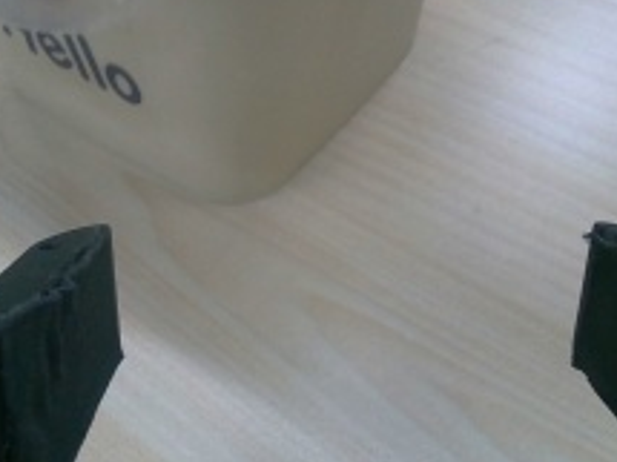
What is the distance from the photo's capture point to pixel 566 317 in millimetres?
202

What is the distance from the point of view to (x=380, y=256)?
0.213 meters

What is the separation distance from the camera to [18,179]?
0.230 metres

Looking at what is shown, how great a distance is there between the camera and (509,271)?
21.1 cm

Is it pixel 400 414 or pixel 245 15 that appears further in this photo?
pixel 400 414

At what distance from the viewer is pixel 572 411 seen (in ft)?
0.603

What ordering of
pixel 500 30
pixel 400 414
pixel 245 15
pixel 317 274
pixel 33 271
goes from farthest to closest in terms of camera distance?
pixel 500 30 → pixel 317 274 → pixel 400 414 → pixel 245 15 → pixel 33 271

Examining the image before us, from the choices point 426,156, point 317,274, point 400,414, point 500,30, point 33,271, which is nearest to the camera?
point 33,271

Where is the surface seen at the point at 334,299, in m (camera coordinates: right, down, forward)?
(0.008, 0.022, 0.203)

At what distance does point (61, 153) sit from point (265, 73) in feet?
0.332

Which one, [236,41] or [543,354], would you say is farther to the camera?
[543,354]

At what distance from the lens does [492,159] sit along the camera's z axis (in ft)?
0.789

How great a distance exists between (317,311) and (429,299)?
0.120 ft

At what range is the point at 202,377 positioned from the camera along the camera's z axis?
0.614 feet

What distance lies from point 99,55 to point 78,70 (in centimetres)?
1.8

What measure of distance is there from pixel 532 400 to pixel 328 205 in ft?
0.302

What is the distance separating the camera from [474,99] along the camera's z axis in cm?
25.9

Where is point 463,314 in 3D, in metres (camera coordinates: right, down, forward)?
(0.049, 0.026, 0.202)

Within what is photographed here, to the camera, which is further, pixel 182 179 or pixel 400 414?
pixel 182 179

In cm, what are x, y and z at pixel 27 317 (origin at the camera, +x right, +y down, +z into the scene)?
(-3.1, 0.9, 6.8)

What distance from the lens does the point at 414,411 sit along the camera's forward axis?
0.183 meters

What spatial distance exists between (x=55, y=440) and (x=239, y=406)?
11.3cm

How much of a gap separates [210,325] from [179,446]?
0.038m
